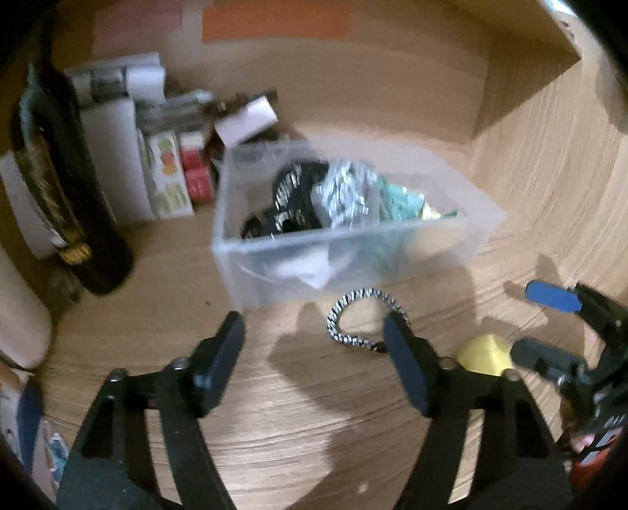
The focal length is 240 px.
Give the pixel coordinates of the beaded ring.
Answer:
[363,322]

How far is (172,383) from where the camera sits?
5.7cm

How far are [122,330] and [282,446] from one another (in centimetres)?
16.1

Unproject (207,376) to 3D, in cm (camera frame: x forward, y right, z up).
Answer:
(6.3, -3.3, -3.8)

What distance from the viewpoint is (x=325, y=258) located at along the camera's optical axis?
15.7cm

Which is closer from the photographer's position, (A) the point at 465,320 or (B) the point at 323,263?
(B) the point at 323,263

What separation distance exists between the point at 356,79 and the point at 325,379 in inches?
15.30

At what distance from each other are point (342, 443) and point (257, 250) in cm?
13.2

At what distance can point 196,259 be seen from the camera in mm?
218

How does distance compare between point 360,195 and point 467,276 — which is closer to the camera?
point 360,195

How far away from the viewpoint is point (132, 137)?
16.5cm

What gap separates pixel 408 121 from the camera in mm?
365

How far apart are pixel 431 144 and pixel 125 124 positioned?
19.56 inches

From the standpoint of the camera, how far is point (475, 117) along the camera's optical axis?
14.58 inches

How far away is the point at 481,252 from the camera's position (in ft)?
0.825

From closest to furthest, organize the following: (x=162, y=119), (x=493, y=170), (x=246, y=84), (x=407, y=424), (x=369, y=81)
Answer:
(x=407, y=424) < (x=162, y=119) < (x=246, y=84) < (x=369, y=81) < (x=493, y=170)

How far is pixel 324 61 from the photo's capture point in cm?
26.7

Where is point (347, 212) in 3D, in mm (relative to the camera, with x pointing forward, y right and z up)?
(149, 21, 26)
